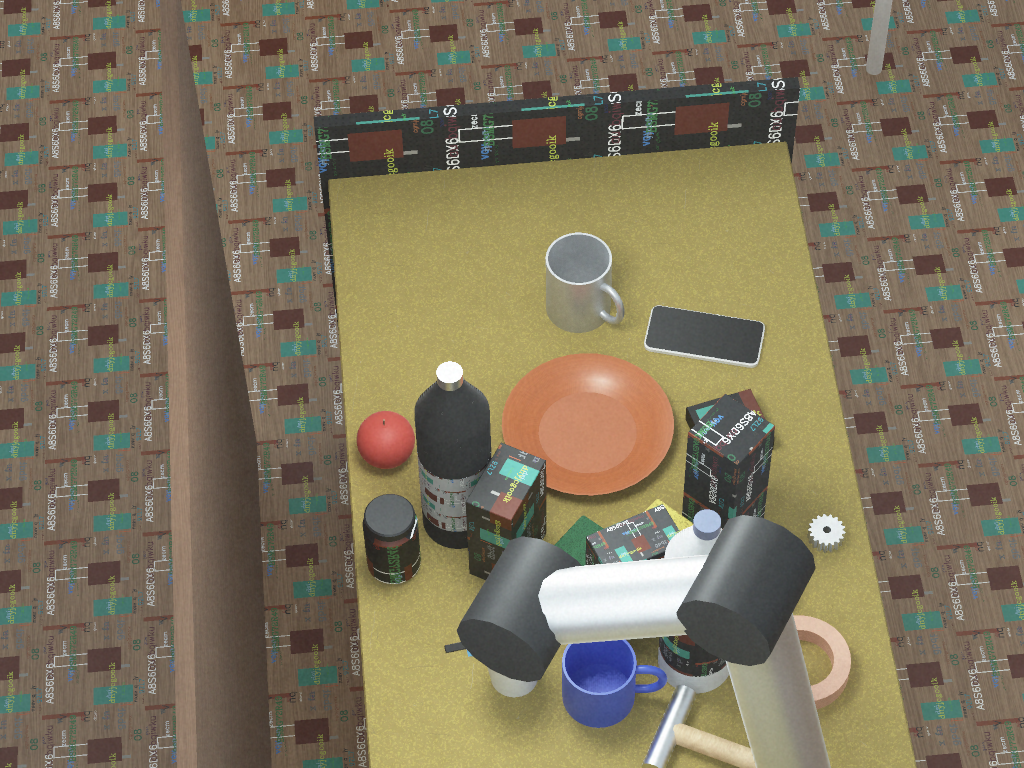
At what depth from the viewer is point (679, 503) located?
3.166m

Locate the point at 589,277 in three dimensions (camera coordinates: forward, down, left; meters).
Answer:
(3.353, -0.140, -0.102)

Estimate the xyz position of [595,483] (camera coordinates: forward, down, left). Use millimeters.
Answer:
(3170, 123, -104)

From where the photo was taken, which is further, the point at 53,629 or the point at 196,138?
the point at 53,629

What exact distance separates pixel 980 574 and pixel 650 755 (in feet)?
3.518

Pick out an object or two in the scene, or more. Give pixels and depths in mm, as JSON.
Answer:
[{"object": "jar", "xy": [391, 539], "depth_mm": 3020}]

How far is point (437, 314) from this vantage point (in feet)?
10.962

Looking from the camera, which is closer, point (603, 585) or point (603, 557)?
point (603, 585)

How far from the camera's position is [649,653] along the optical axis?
3.044 meters

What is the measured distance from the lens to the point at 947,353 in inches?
160.99

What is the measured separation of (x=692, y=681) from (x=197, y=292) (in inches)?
29.48

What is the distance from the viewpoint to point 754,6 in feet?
14.875

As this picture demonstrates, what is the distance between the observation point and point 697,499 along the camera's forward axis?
10.091 ft

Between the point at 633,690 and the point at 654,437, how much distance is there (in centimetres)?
37.5

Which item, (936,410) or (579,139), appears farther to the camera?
(936,410)

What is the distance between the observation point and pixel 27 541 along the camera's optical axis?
153.92 inches

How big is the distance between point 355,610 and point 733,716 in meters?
0.973

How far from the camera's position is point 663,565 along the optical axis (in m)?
2.447
